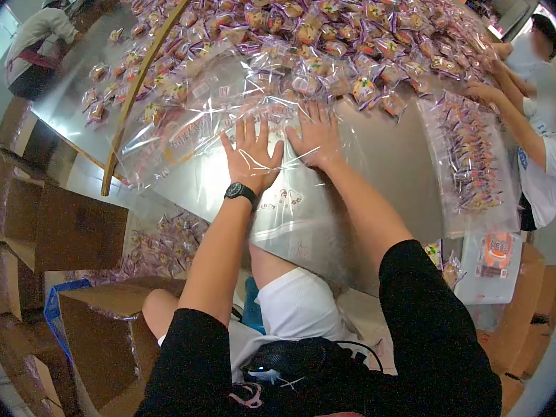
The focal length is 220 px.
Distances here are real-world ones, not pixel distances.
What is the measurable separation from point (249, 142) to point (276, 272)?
0.274m

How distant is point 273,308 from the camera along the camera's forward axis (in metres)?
0.444

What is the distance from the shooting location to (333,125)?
449 millimetres

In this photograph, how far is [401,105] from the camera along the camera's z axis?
44.2cm

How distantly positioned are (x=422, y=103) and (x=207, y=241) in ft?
2.143

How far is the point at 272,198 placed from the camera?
43.5 centimetres

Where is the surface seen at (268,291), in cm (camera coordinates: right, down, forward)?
(-2.1, 17.6, 44.7)

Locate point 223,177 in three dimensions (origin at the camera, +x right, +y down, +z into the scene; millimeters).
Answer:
(-107, -61, 425)

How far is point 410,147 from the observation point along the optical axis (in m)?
0.445

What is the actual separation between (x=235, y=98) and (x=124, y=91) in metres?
0.340

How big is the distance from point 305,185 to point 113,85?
0.632 m

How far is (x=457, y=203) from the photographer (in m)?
0.428

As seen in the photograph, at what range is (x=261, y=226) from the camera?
0.435 m

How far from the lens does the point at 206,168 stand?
43.4 cm

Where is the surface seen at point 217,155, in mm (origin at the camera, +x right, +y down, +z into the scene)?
(-125, -110, 435)

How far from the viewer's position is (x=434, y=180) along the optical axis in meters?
0.434
